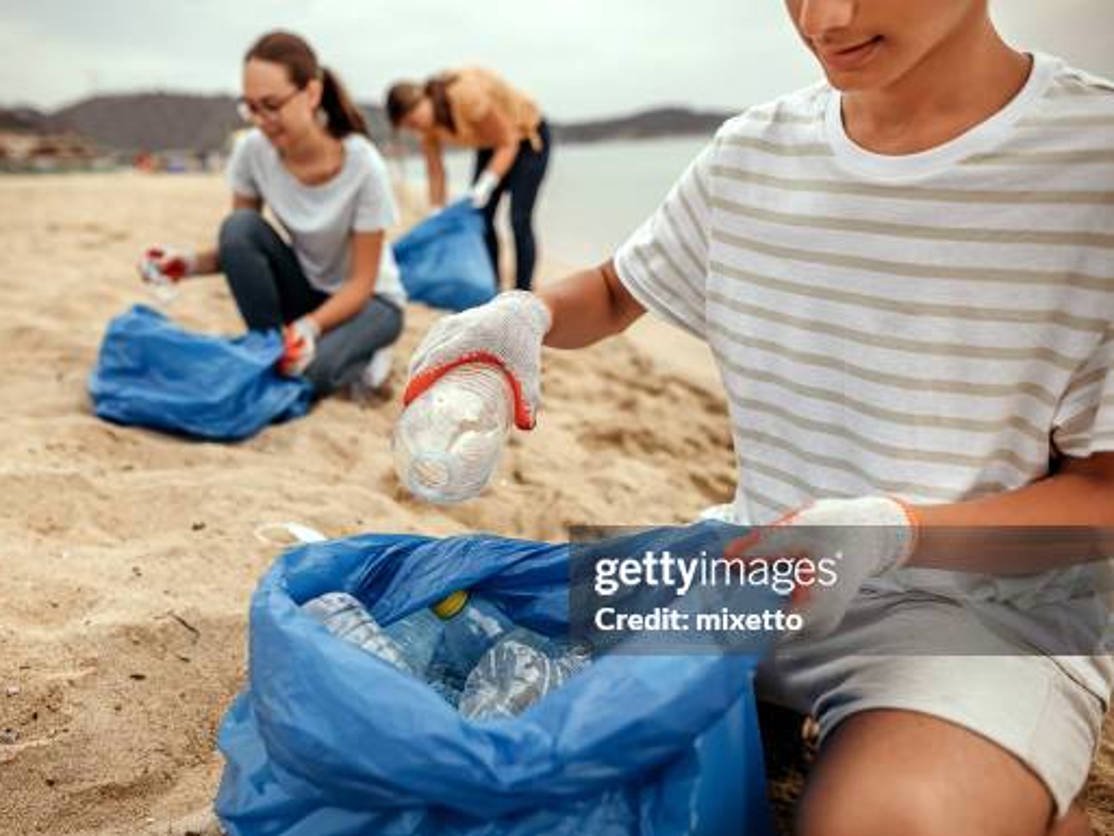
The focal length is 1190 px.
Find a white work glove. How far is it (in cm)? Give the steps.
Location: (839, 543)
Endpoints: (726, 554), (915, 524)
Size in pixels = √((915 − 726)² + (554 − 524)²) = 191 px
Physical size ≈ 18.0 cm
Distance from the camera = focal length × physical size ÷ size in pixels = 1190 × 18.0 ÷ 191 = 112.1 cm
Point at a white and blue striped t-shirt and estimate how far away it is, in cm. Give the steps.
Location: (897, 294)
Endpoints: (641, 302), (1110, 272)
Size in pixels = √((1110 − 641)² + (302 − 272)²) = 470 px
Physical size ≈ 49.0 cm
Distance from the camera = focal length × physical size ÷ size in pixels = 1190 × 49.0 ÷ 470 = 124.1 cm
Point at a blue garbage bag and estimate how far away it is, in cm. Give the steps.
Location: (192, 378)
Endpoints: (96, 365), (309, 398)
Size in pixels = √((309 − 96)² + (398 − 365)²) = 216 px
Physical size ≈ 45.8 cm
Distance from the camera = focal length × physical size ÷ size in pixels = 1190 × 45.8 ÷ 216 = 252.3 cm
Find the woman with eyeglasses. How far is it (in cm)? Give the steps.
Location: (315, 218)
Endpoints: (276, 31), (333, 391)
Size in pixels = √((333 − 276)² + (391 − 31)²) = 364 px
Physical size ≈ 86.7 cm
Distance from the camera = focal length × physical size ÷ size in pixels = 1190 × 86.7 ÷ 364 = 283.4 cm
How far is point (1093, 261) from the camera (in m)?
1.137
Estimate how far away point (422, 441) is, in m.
1.264
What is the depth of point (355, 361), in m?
2.812
